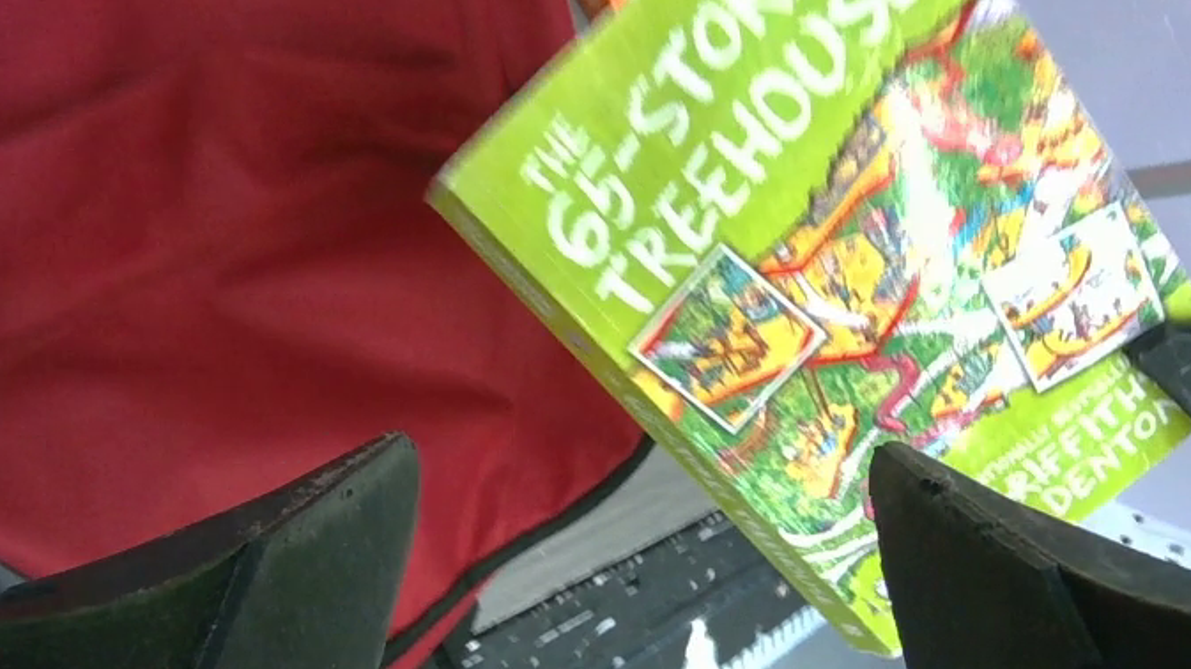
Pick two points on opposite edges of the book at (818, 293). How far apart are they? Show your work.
Real size: about 13.5 cm
Opposite edges: (656, 438), (1062, 77)
Size in pixels = sqrt((1062 - 656)^2 + (438 - 77)^2) = 543 px
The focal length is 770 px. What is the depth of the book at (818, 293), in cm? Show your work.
Depth = focal length * real size / size in pixels = 770 * 13.5 / 543 = 19.1 cm
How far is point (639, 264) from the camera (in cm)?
18.2
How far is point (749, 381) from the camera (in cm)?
19.7
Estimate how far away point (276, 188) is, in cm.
28.3
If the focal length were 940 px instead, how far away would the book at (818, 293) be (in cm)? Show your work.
Depth = focal length * real size / size in pixels = 940 * 13.5 / 543 = 23.4 cm
